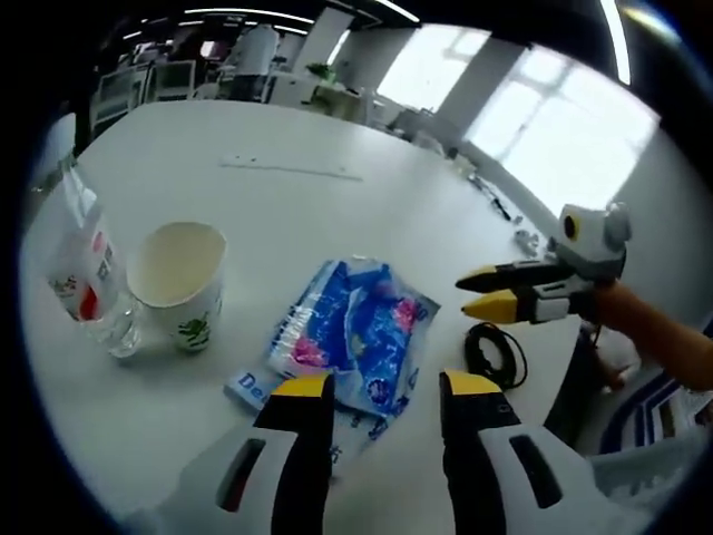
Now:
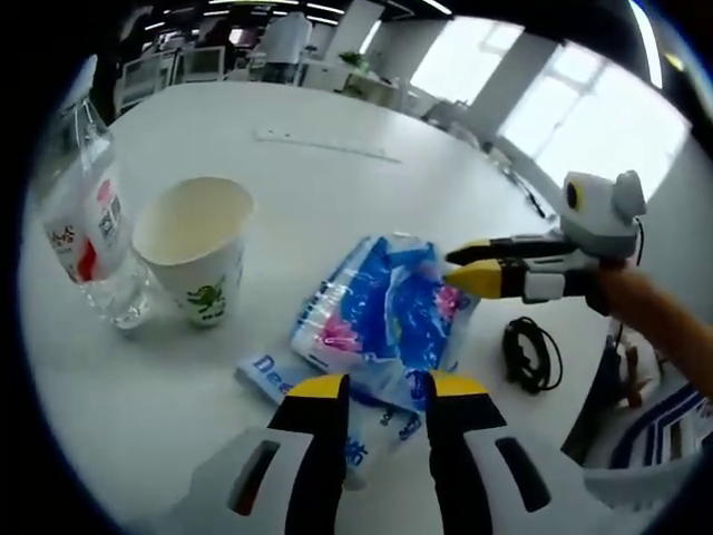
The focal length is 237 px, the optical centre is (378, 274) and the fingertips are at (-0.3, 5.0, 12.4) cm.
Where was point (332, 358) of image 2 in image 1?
[303, 373]
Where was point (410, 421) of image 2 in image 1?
[377, 424]
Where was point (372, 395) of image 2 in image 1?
[340, 401]
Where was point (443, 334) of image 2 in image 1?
[402, 345]
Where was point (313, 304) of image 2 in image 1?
[284, 327]
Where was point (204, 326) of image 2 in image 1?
[191, 351]
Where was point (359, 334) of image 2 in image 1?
[325, 351]
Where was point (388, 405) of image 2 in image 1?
[355, 410]
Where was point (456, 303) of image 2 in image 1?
[413, 316]
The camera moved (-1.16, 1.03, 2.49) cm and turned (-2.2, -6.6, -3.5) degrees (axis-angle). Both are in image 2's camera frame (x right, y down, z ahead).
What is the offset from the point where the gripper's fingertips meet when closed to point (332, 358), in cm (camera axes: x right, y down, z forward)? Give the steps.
In image 1: (303, 373)
Lens distortion: small
Without the rotation = (303, 373) rotated by (2.2, 6.6, 3.5) degrees = (328, 356)
Disparity in x = 328 - 332 = -4 px, too small to triangulate
Depth ≈ 14.3 cm
Right of the camera ≈ -3.0 cm
Down from the camera ≈ 5.4 cm
Offset = (right, down, depth) - fingertips = (-3.0, 5.4, 14.3) - (-0.3, 5.0, 12.4) = (-2.7, 0.4, 1.9) cm
Between the fingers? no
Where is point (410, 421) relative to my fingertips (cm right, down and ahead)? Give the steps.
In image 1: (377, 424)
Lens distortion: too large to triangulate
Depth ≈ 14.5 cm
Right of the camera ≈ 2.3 cm
Down from the camera ≈ 10.5 cm
Offset = (right, down, depth) - fingertips = (2.3, 10.5, 14.5) - (-0.3, 5.0, 12.4) = (2.6, 5.5, 2.1) cm
Between the fingers? no
